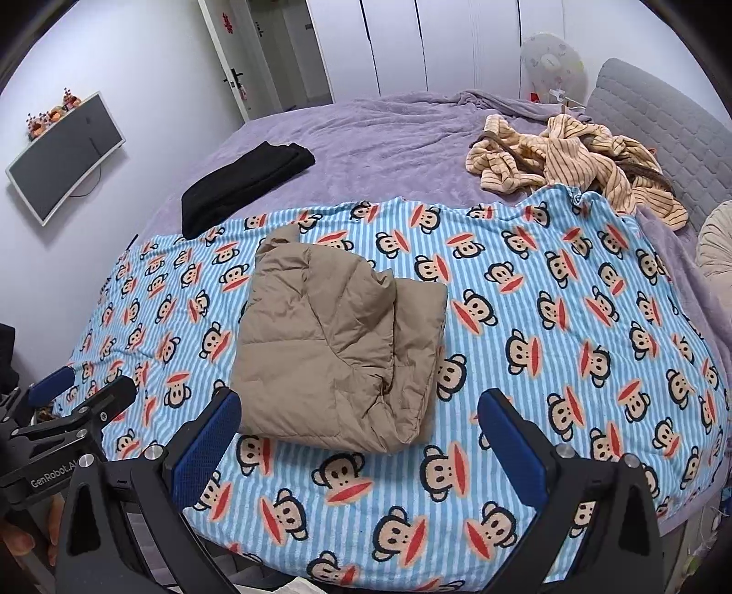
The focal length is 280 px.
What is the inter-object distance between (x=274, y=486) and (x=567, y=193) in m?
0.78

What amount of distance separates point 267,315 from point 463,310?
31.4 centimetres

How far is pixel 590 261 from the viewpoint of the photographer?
43.5 centimetres

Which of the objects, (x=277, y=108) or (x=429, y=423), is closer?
(x=429, y=423)

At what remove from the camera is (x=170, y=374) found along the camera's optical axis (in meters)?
0.46

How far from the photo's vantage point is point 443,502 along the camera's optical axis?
0.29 meters

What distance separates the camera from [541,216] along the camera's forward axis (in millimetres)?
508

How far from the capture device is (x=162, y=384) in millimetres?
452

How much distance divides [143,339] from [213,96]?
2033 millimetres

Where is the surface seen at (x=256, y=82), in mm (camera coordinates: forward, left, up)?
(1918, 990, 2227)

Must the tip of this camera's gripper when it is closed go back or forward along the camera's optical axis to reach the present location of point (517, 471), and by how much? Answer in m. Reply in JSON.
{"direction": "back", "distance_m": 0.053}

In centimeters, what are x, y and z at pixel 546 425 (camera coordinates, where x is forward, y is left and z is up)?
(32.5, -27.8, -16.9)

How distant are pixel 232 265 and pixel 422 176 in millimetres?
554

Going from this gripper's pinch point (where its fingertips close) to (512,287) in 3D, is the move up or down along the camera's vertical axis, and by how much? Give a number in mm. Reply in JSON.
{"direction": "up", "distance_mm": 81}

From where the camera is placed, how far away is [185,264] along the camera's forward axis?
63.2 cm

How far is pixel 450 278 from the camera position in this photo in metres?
0.50

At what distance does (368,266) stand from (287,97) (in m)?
4.06

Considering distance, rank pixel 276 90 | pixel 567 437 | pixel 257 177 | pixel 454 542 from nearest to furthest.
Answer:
pixel 454 542 < pixel 567 437 < pixel 257 177 < pixel 276 90

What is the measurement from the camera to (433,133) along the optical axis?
33.21 inches

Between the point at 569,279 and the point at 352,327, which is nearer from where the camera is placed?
the point at 352,327

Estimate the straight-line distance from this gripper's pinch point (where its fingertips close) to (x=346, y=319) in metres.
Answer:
0.22

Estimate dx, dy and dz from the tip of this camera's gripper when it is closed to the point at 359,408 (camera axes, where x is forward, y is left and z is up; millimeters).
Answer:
(177, 0, -73)

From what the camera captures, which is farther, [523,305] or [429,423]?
[523,305]

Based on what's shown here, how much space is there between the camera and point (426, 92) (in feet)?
3.40

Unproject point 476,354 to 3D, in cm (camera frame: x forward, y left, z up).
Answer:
(41.1, -18.6, -6.7)

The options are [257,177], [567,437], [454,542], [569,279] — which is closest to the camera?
[454,542]

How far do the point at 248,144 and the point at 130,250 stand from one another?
0.71 metres
